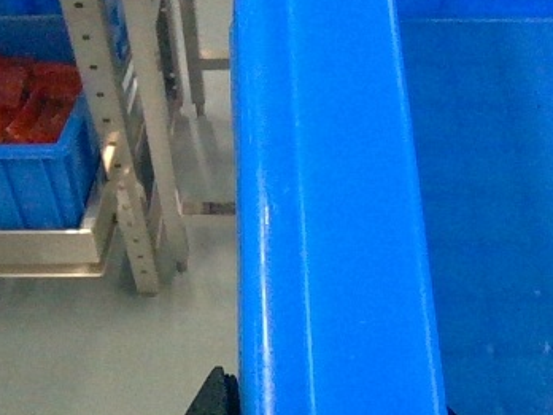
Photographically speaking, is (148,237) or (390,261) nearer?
(390,261)

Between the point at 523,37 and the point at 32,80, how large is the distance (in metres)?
1.139

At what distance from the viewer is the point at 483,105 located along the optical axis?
27.7 centimetres

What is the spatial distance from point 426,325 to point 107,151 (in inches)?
41.24

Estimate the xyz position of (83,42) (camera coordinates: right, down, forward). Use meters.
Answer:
(-0.282, -0.241, 0.941)

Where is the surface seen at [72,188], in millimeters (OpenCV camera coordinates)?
(-321, -30, 1003)

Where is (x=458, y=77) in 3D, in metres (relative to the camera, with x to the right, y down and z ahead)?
(0.079, -0.056, 0.283)

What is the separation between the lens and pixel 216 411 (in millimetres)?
87

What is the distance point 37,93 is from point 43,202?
32.0cm

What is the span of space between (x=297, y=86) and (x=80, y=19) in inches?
36.02

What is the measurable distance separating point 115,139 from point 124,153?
0.034 m

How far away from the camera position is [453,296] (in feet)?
0.805

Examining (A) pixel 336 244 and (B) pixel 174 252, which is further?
(B) pixel 174 252

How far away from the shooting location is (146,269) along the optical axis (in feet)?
4.192

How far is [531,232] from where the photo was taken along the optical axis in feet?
0.833

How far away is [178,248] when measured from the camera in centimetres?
133.4

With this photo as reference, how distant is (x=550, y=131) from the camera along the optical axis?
0.898 ft

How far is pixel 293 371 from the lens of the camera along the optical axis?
0.076 meters

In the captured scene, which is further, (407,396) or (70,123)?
(70,123)

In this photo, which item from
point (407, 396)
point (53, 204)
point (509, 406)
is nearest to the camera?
point (407, 396)

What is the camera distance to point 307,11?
0.087m

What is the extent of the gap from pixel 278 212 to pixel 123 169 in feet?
3.462

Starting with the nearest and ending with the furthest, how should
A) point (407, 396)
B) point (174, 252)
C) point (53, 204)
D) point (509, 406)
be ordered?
point (407, 396)
point (509, 406)
point (53, 204)
point (174, 252)
